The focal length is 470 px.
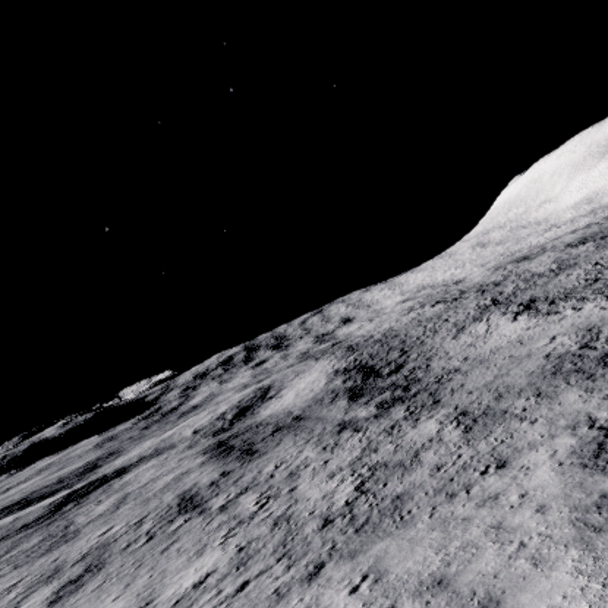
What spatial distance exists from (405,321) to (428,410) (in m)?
51.2

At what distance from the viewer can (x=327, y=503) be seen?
1889 centimetres

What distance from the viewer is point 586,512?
30.3 feet

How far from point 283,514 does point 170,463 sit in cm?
3134

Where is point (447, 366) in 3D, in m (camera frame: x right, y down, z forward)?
(12.22, 5.46, 40.73)

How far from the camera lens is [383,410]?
1309 inches

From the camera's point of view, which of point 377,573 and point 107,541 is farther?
point 107,541

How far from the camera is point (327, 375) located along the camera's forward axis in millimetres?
60509

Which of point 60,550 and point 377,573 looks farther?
point 60,550

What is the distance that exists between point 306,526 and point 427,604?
952 centimetres

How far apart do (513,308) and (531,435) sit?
39.4 meters

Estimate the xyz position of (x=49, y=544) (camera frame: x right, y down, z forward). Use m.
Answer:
(-19.44, 18.33, 35.41)

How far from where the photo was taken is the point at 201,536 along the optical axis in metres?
22.1

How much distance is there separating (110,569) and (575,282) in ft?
166

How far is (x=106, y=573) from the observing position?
75.2 feet

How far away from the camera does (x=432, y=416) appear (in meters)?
26.2

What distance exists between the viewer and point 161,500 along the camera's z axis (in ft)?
112

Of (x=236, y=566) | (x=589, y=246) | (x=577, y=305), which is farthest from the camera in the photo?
(x=589, y=246)

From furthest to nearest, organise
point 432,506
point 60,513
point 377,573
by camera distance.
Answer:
point 60,513
point 432,506
point 377,573

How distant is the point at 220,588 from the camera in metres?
14.8

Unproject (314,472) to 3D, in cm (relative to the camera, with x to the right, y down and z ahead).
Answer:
(49, 889, 2486)

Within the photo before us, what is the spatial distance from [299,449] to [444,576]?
23580 millimetres

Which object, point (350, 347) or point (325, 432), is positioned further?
point (350, 347)
